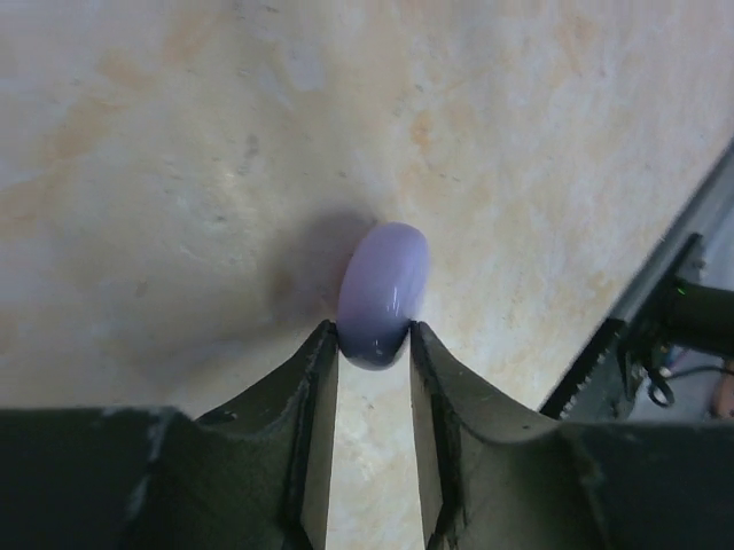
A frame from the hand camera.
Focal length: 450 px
sensor-to-black rail at (584, 368) distance (millimeters):
353
the table at (172, 138) distance to camera (millimeters):
112
distance from camera to the closed lilac charging case at (382, 295) (millimeters):
131
distance from the table at (172, 138) to the closed lilac charging case at (382, 295) (millimeters):
70
point (546, 100) distance from lens (millimeters):
227
